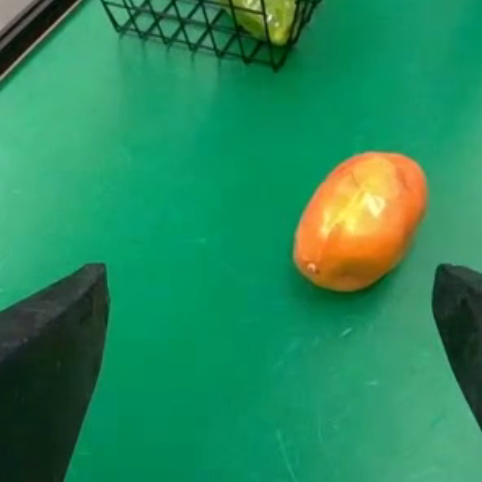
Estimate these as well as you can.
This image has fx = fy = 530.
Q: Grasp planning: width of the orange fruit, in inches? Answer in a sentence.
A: The real width of the orange fruit is roughly 2.3 inches.
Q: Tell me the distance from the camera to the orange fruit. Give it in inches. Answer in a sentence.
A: The camera depth at the orange fruit is 10.6 inches.
